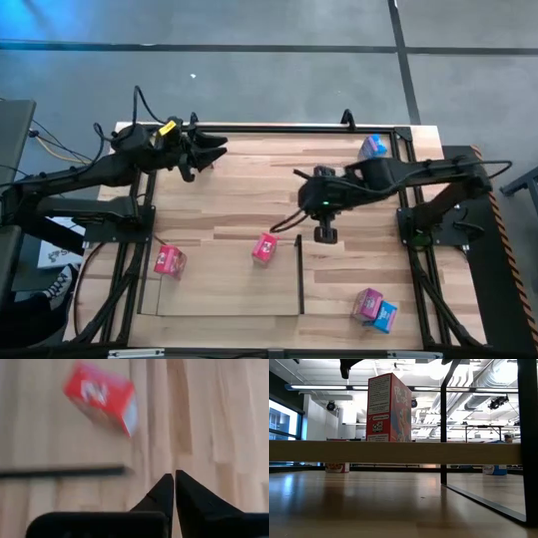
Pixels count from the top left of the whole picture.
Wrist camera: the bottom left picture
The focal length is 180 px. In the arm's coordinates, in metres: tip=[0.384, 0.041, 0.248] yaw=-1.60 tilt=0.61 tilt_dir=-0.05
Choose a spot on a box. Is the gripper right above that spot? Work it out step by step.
Box: at (99, 397)
Where the gripper would land: (161, 488)
Error right in the picture ≈ -0.075 m
Error up in the picture ≈ 0.095 m
Picture right, in the arm's axes = (cos(yaw), sin(yaw)) = (cos(-1.60), sin(-1.60)) = (-0.029, -1.000)
Picture up, in the arm's axes = (-sin(yaw), cos(yaw)) = (1.000, -0.029)
Move = error right * picture right + error up * picture up = -0.075 * (-0.029, -1.000) + 0.095 * (1.000, -0.029) = (0.097, 0.072) m
New position = tip + move = (0.384, 0.041) + (0.097, 0.072) = (0.481, 0.113) m
Length of the move = sqrt(0.097^2 + 0.072^2) = 0.121 m
Lined up (within 0.02 m)? 0.121 >= 0.02, so no
